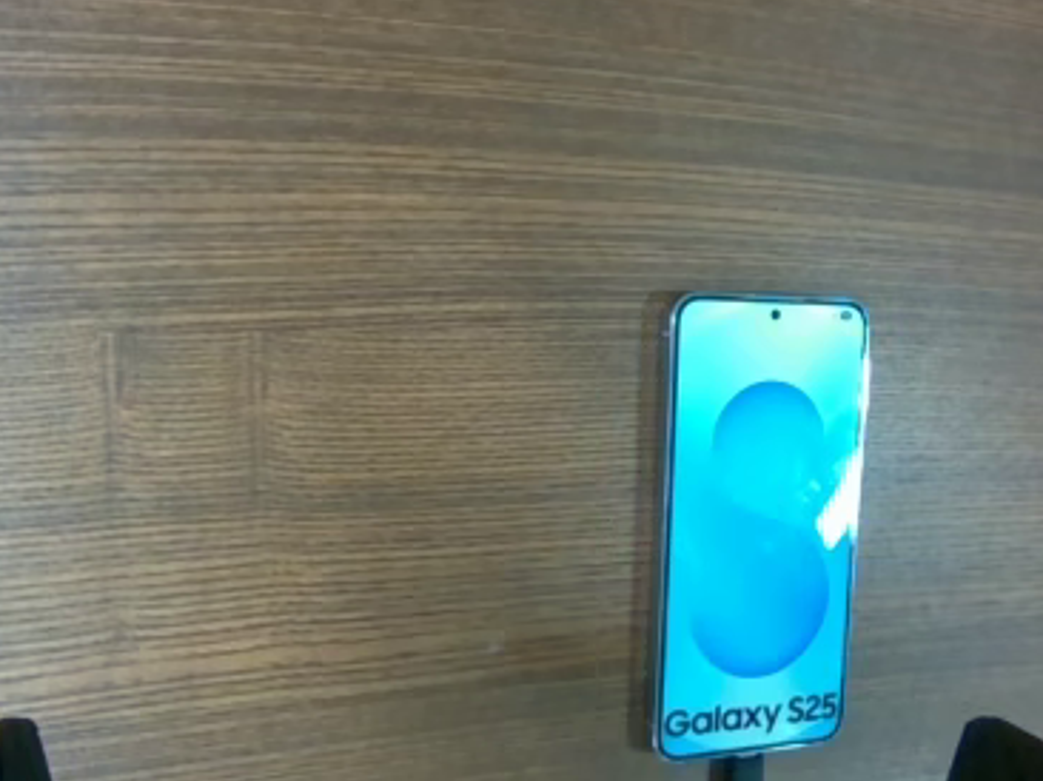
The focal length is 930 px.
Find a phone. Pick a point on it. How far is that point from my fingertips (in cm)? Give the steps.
Where the fingertips would meet: at (496, 768), depth: about 9.5 cm
Phone: at (768, 352), depth: about 28.7 cm
Ahead = object depth - fingertip depth = 28.7 - 9.5 = 19.2 cm
Right of the fingertips: about 8.2 cm
Down from the fingertips: about -6.2 cm
Total distance = sqrt(ahead^2 + right^2 + down^2) = sqrt(19.2^2 + 8.2^2 + (-6.2)^2) = 21.8 cm
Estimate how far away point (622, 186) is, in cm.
27.6
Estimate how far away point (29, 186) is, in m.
0.227
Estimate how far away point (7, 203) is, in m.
0.226
